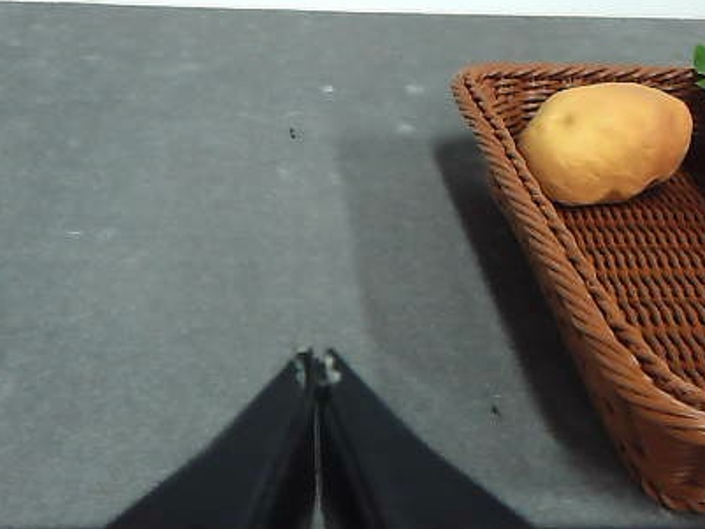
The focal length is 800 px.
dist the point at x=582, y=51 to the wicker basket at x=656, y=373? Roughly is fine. The Euclidean distance from the point at x=582, y=51 to the wicker basket at x=656, y=373 measures 51cm.
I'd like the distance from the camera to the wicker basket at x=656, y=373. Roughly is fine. Along the camera's viewing axis, the wicker basket at x=656, y=373 is 24cm out.
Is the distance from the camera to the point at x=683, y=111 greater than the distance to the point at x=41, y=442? Yes
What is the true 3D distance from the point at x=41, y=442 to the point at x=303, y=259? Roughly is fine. Taking depth into account, the point at x=41, y=442 and the point at x=303, y=259 are 15cm apart.
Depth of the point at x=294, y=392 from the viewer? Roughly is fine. Seen from the camera, the point at x=294, y=392 lies at a depth of 11cm.
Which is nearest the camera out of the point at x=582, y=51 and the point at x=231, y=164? Of the two, the point at x=582, y=51 and the point at x=231, y=164, the one nearest the camera is the point at x=231, y=164.
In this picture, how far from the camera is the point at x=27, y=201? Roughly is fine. The distance from the camera to the point at x=27, y=201 comes out to 42cm.
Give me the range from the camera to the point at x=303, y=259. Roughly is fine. The point at x=303, y=259 lies at roughly 39cm from the camera.
